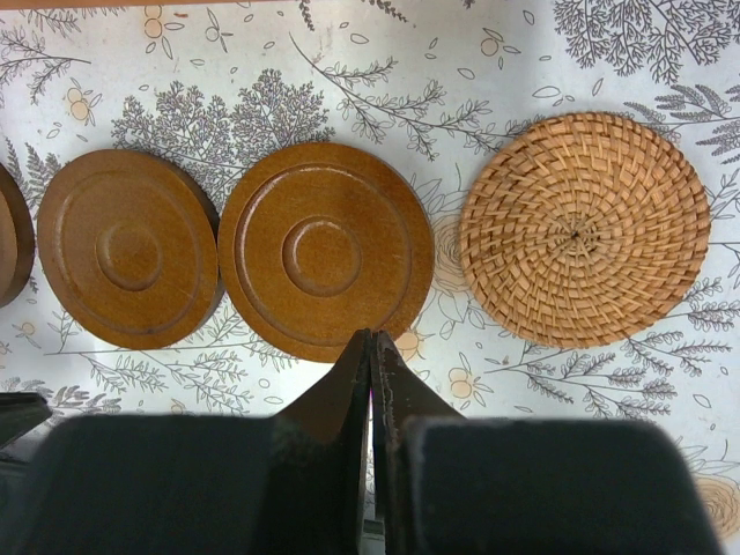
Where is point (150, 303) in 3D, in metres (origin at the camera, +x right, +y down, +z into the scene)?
(-0.122, 0.011, 0.246)

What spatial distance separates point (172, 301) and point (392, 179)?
135mm

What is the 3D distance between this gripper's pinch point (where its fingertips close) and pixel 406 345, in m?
0.09

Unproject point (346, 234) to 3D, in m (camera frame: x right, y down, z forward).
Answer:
(-0.013, -0.024, 0.220)

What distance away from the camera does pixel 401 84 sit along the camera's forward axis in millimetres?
206

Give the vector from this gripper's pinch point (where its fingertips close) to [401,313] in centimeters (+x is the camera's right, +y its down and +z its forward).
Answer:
(1.4, -0.4, 7.0)

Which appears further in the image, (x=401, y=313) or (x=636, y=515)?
(x=401, y=313)

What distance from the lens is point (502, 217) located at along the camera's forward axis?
0.679 feet

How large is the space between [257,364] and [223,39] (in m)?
0.17

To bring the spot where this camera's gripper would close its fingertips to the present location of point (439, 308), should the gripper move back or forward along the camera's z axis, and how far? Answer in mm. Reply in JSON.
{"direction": "forward", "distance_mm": 79}

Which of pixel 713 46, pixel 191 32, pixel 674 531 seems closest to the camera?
pixel 674 531

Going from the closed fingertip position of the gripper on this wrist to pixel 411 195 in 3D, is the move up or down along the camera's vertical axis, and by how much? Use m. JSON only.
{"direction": "up", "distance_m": 0.058}

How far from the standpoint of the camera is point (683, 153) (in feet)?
0.63

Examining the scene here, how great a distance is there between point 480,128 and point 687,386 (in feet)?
0.52

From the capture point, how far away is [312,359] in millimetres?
233

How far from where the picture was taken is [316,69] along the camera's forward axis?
212 mm

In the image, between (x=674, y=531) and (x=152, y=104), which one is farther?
(x=152, y=104)

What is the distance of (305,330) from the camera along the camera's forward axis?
0.762ft

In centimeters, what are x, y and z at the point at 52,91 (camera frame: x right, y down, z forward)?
(-17.1, -10.1, 23.7)

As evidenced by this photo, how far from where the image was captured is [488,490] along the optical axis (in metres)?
0.03

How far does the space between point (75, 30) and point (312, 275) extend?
0.570 ft

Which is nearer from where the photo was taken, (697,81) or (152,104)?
(697,81)

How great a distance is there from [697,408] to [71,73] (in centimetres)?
35.9

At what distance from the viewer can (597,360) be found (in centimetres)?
22.0

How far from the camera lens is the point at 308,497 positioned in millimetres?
41

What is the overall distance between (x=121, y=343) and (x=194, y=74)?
0.15 meters

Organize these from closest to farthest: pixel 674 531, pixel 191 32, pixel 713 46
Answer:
pixel 674 531 → pixel 713 46 → pixel 191 32
